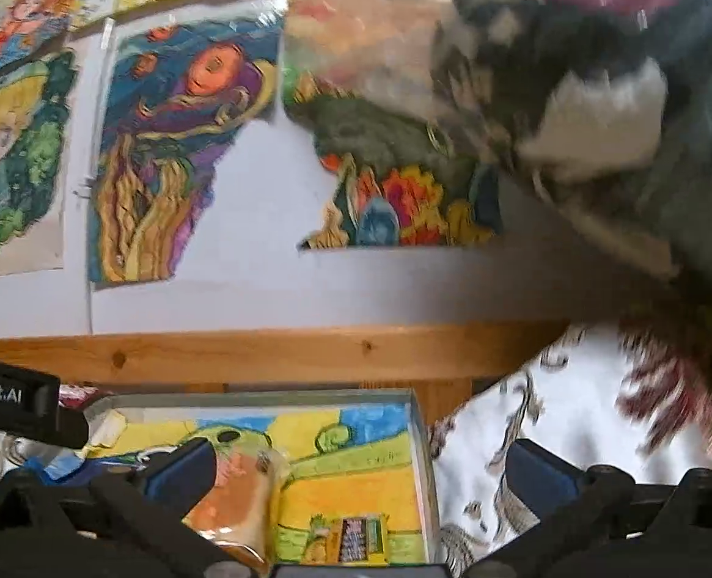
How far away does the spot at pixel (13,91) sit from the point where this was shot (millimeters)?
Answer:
It's about 542 mm away.
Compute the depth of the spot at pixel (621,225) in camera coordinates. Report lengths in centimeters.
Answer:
It's roughly 31.0 cm from the lens.
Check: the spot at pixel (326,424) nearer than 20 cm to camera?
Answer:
No.
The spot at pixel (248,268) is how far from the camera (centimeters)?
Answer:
53.0 cm from the camera.
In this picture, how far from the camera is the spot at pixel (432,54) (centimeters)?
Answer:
The depth is 31.6 cm.
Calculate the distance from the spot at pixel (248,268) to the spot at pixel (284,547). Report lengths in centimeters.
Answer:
About 33.8 cm, straight-line.
